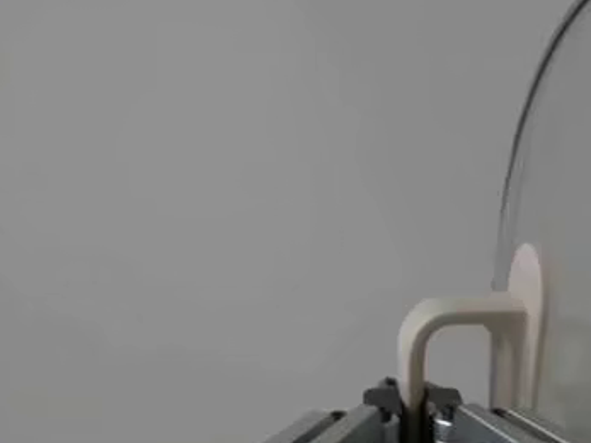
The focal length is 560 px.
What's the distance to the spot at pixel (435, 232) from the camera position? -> 57.4 centimetres.
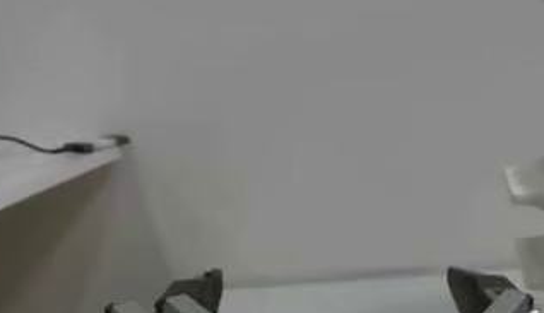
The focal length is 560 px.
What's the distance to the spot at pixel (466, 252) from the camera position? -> 70.7 centimetres.
